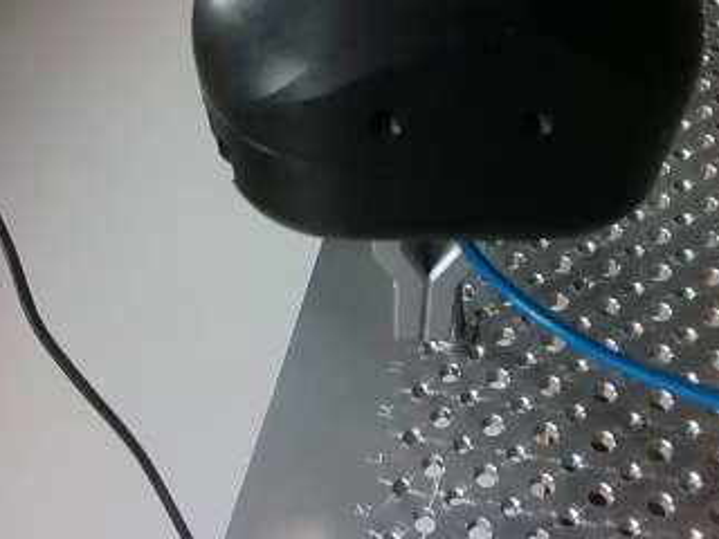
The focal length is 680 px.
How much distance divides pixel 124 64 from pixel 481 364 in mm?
326

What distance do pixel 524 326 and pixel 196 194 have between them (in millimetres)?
192

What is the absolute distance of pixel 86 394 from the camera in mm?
295

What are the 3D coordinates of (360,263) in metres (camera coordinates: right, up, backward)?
(0.001, 0.003, -0.320)

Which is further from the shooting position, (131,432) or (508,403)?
(131,432)

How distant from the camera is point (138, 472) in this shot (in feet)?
0.920

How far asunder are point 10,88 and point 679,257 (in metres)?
0.423

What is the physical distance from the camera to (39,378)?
31.9cm

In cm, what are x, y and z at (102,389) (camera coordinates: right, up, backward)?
(-11.5, -5.4, -30.7)

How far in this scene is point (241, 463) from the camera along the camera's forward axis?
10.84 inches

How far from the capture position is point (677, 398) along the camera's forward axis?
255mm

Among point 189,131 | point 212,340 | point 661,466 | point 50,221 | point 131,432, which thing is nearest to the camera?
point 661,466

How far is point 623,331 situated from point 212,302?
18.5cm

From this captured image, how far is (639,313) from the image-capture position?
0.279 m

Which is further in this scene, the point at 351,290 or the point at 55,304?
the point at 55,304

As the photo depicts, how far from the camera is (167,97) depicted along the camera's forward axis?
430 millimetres

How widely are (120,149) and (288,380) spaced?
199mm

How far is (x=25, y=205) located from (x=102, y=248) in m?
0.066

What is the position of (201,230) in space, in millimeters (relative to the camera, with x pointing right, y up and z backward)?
(-82, 20, -356)

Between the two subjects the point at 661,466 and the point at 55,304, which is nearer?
the point at 661,466

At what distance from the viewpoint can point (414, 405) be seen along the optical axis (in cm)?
27.3

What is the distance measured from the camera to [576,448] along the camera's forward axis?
0.825 feet

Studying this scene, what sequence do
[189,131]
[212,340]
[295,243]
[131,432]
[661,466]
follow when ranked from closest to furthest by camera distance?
[661,466], [131,432], [212,340], [295,243], [189,131]
